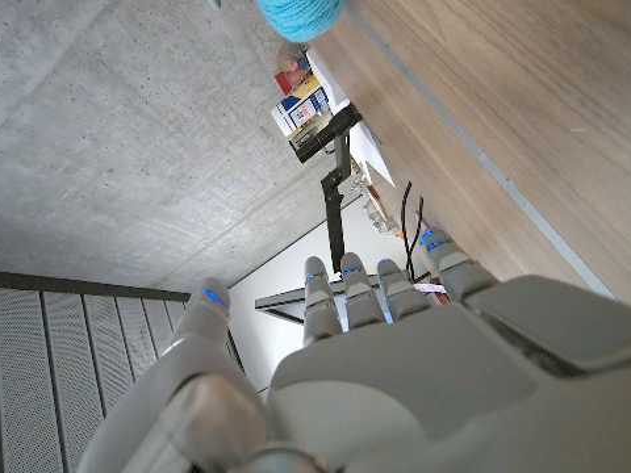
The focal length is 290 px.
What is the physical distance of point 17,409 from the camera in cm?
96.2

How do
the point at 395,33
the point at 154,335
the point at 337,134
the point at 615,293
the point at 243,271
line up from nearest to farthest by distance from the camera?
the point at 615,293, the point at 395,33, the point at 337,134, the point at 154,335, the point at 243,271

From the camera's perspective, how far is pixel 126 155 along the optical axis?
42.40 inches

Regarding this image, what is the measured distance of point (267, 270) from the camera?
8.198 feet

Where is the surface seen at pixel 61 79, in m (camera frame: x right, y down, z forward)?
(-0.737, -0.416, 0.794)

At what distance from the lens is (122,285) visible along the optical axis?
5.561 ft

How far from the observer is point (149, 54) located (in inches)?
34.31

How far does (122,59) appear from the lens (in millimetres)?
843

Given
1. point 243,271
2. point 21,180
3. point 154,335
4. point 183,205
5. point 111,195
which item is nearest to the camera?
point 21,180

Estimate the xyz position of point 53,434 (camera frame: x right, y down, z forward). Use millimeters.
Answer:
(-1028, 714, 1014)

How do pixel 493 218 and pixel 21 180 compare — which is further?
pixel 21 180

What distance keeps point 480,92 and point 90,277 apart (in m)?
1.875

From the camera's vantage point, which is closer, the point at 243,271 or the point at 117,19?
the point at 117,19

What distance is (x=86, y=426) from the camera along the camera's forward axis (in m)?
1.126

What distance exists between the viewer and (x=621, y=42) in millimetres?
148

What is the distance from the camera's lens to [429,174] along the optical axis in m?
0.477

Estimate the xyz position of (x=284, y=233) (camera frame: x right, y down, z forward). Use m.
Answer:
(-0.250, -0.018, 2.256)

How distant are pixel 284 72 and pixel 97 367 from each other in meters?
1.500

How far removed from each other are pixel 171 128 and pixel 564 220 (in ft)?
3.885

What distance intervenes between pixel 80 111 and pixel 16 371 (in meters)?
0.966

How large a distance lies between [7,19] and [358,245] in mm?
2066

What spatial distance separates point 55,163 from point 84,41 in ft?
1.400

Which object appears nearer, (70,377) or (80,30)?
(80,30)
